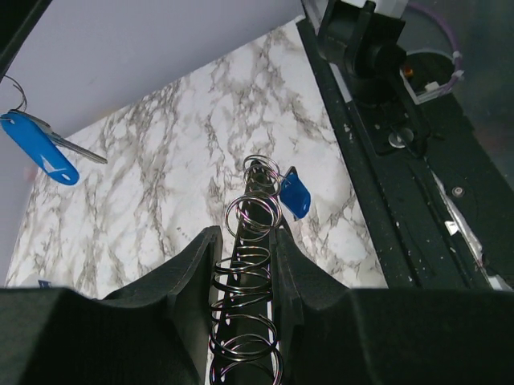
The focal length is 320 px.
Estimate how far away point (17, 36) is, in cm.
14.5
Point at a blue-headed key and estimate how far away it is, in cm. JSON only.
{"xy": [24, 131], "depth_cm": 16.0}
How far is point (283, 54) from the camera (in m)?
0.583
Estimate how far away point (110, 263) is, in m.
0.535
